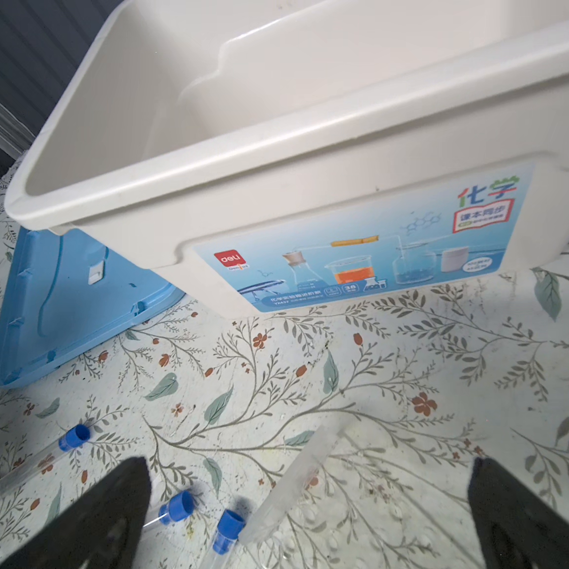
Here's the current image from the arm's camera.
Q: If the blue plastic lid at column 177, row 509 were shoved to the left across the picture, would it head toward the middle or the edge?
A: The edge.
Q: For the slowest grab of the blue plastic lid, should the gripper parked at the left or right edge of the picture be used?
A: Right.
